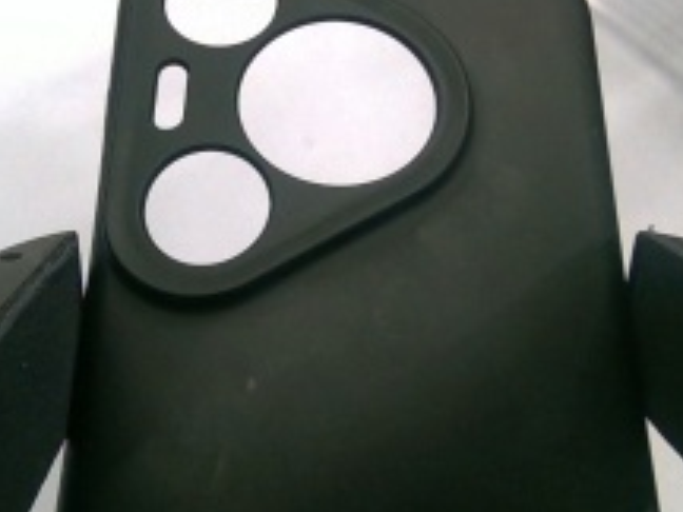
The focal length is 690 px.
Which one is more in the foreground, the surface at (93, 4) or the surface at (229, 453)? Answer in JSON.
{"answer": "surface at (229, 453)"}
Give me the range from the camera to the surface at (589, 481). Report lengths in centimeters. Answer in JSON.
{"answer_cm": 8.8}
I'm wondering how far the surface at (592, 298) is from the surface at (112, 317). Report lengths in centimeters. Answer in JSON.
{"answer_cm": 6.5}
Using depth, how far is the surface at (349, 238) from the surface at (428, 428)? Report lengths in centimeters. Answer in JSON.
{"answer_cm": 2.7}
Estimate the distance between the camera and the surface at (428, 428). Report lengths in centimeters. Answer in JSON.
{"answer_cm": 8.8}
